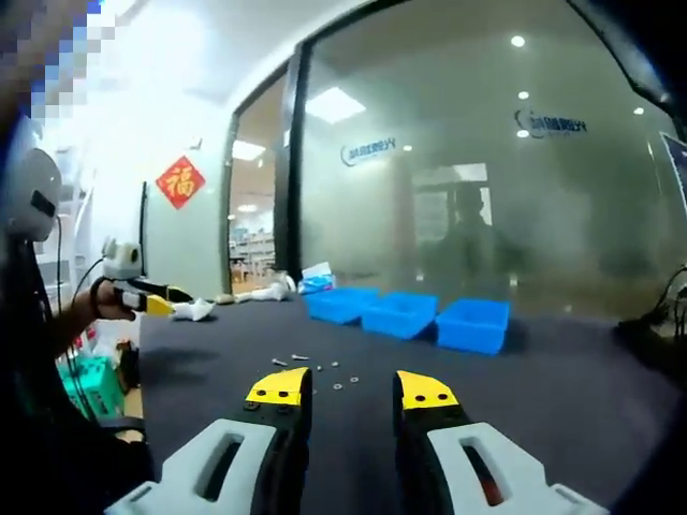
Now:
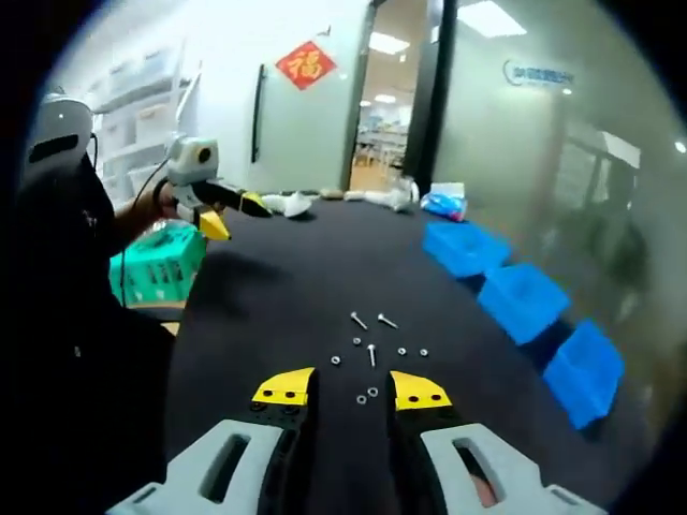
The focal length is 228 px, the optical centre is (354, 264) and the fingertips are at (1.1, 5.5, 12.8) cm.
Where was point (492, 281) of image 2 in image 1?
[370, 312]
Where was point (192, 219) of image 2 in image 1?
[137, 305]
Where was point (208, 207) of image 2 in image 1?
[150, 293]
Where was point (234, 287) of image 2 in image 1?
[178, 367]
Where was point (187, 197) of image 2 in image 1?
[129, 287]
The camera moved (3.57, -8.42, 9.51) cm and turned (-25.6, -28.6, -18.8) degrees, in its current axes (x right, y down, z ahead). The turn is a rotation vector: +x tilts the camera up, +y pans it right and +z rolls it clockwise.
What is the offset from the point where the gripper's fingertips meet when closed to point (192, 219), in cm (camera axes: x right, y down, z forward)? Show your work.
Same point in image 1: (137, 305)
Lens distortion: too large to triangulate
Estimated depth: about 20.4 cm
Right of the camera: about -18.1 cm
Down from the camera: about -5.1 cm
Offset = (right, down, depth) - fingertips = (-18.1, -5.1, 20.4) - (1.1, 5.5, 12.8) = (-19.2, -10.6, 7.6) cm
If I closed now, would that point be between the fingertips? no
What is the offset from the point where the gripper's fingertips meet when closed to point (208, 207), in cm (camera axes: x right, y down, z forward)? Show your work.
Same point in image 1: (150, 293)
Lens distortion: too large to triangulate
Estimated depth: about 21.5 cm
Right of the camera: about -16.6 cm
Down from the camera: about -6.5 cm
Offset = (right, down, depth) - fingertips = (-16.6, -6.5, 21.5) - (1.1, 5.5, 12.8) = (-17.7, -12.0, 8.7) cm
If I closed now, would that point be between the fingertips? no
